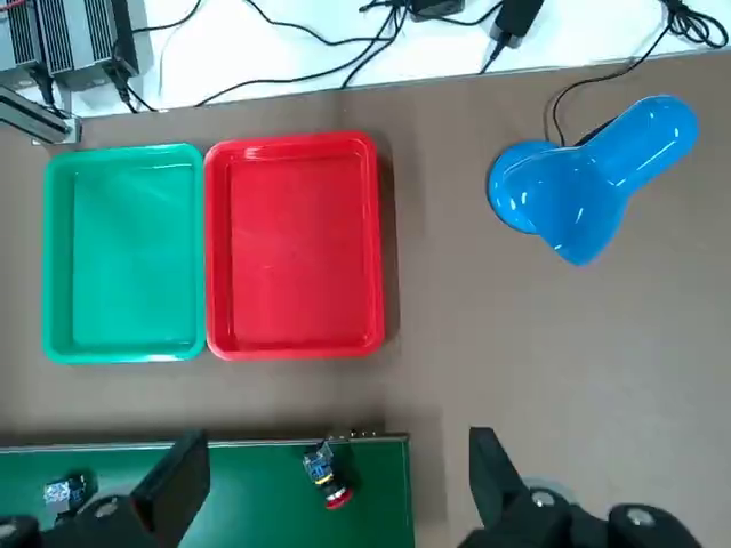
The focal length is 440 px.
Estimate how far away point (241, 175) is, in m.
0.69
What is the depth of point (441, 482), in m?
0.64
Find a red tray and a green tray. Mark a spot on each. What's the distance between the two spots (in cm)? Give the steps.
Red tray: pixel (292, 231), depth ~ 68.0 cm
Green tray: pixel (122, 234), depth ~ 70.5 cm
Difference in the image plane ~ 27.8 cm
Depth difference = 70.5 - 68.0 = 2.5 cm
Distance = sqrt(difference in the image plane**2 + depth difference**2) = sqrt(27.8**2 + 2.5**2) = 27.9 cm
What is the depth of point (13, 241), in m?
0.72
